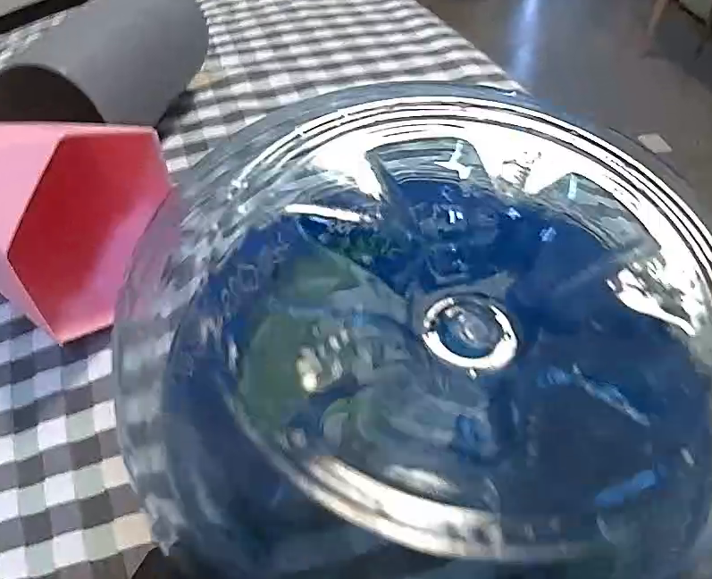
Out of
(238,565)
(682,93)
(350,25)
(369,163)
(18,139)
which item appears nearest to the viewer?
(238,565)

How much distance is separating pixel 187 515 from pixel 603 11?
2288mm

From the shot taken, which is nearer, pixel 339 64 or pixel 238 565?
pixel 238 565

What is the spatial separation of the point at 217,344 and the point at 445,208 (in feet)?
0.154

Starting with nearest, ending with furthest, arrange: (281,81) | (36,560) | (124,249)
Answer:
(36,560) → (124,249) → (281,81)

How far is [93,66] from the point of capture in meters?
0.180

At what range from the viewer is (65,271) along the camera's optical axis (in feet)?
0.512

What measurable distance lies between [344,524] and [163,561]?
4.7 centimetres

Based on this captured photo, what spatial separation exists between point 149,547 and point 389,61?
0.874 feet

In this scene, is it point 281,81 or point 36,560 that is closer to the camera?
point 36,560

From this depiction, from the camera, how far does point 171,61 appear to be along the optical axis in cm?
22.5

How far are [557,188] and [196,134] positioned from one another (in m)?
0.191

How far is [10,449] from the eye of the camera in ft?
0.469

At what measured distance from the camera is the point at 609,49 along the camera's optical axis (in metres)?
1.535

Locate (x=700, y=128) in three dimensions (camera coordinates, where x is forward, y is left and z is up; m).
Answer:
(1.269, -0.940, 0.481)

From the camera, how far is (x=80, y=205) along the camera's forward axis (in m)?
0.153

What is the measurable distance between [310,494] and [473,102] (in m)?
0.087

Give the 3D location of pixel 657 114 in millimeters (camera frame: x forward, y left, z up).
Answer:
(1283, -803, 500)

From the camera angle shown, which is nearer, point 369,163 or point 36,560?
point 369,163

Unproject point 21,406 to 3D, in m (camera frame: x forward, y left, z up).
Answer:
(0.153, 0.110, -0.035)

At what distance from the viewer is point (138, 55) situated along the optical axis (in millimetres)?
203

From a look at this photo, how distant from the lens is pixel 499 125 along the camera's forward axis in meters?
0.108

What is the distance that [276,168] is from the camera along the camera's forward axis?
9.7 centimetres
